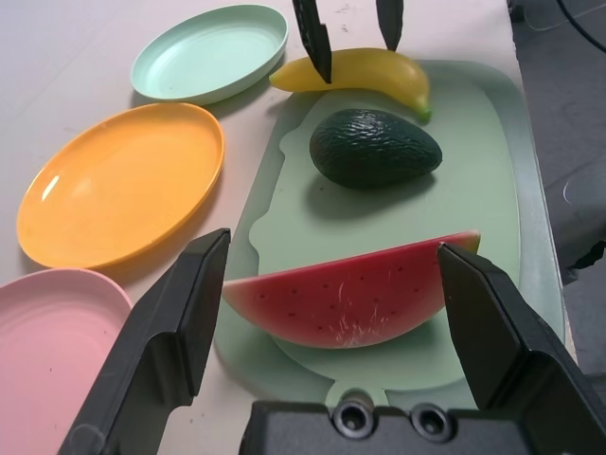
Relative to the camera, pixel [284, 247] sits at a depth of 27.1cm.
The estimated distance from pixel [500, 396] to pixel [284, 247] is 19.6cm.
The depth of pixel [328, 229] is 27.3cm.
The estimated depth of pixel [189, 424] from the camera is 20.5cm.
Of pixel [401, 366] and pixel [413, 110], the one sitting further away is pixel [413, 110].
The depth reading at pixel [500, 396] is 8.6cm.
